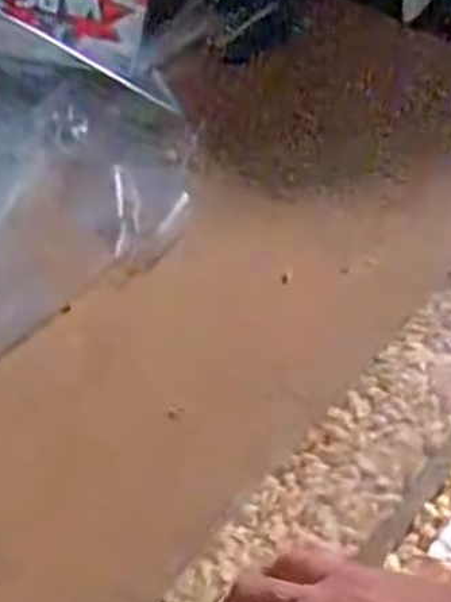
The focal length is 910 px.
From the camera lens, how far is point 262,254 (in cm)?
66.2

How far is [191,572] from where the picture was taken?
0.452 metres

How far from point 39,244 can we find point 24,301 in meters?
0.049

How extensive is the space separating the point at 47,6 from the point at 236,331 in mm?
314

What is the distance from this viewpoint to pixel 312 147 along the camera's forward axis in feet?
2.447

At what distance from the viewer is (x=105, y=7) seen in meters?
0.763

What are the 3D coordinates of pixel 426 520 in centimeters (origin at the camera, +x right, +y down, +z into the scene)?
(10.3, 11.2, 46.0)

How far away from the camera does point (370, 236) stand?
26.45 inches

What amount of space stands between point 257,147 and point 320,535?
364 millimetres

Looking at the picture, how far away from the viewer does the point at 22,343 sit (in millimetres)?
636

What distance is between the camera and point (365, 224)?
67.9cm

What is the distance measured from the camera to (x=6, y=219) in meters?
0.685

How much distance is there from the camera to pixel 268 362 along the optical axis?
0.626 metres

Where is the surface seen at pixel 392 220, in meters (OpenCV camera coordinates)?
(0.121, -0.057, 0.679)

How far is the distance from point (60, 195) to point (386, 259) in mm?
251

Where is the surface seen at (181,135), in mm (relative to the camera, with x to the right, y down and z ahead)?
(-34, -124, 723)

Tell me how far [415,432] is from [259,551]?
0.110 metres

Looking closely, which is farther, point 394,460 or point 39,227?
point 39,227

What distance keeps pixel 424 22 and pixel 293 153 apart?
0.195m
